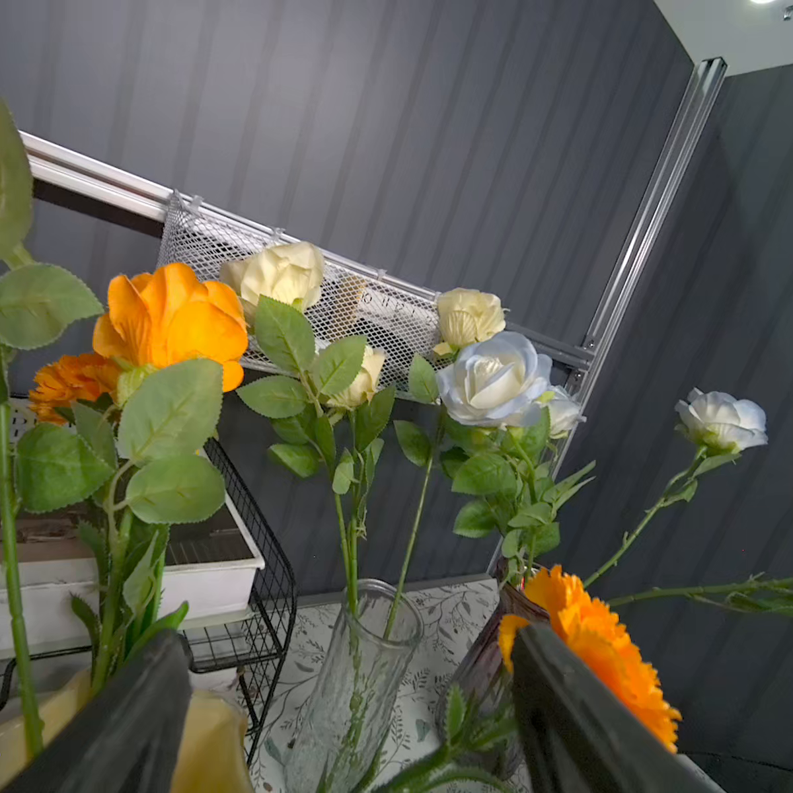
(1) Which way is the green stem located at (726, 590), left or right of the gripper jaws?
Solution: right
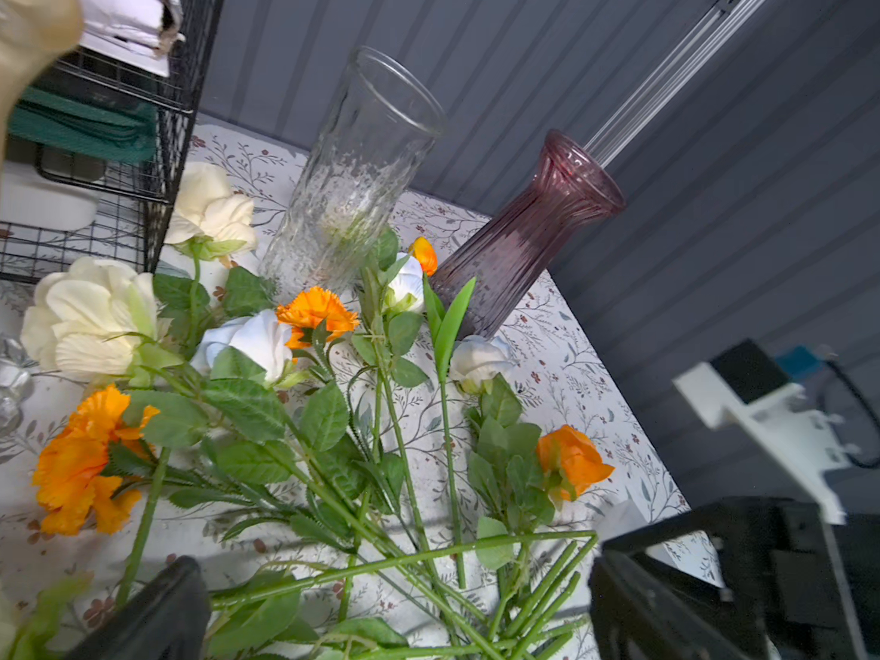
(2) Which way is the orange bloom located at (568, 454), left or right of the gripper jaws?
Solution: right
